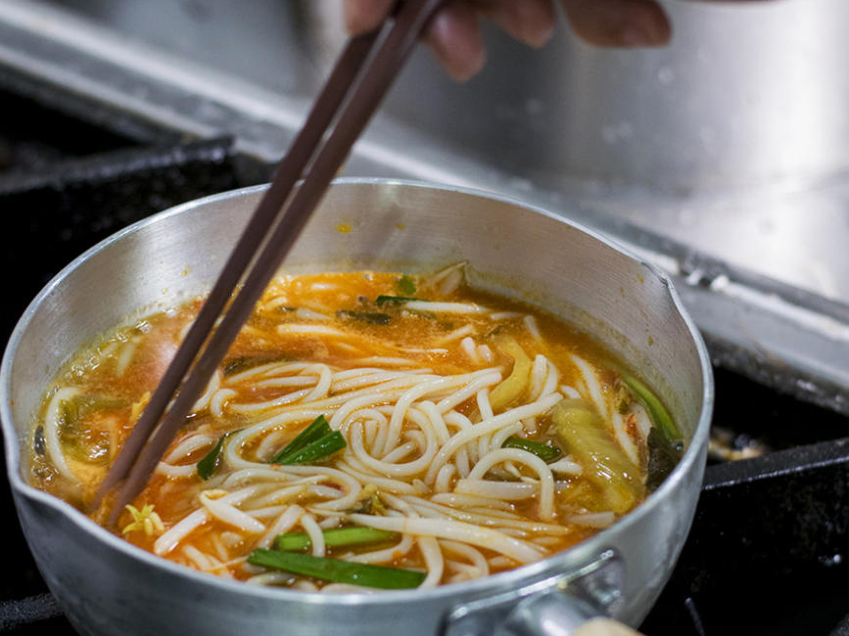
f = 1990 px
physical length of the green onion piece at (337,569) - 1.8 in
physical length of the pot rim - 6.6 in
distance from camera to the pot rim - 18.1 in
spatial distance the green onion piece at (337,569) to the hammered metal pot at (350,634) - 2.7 in
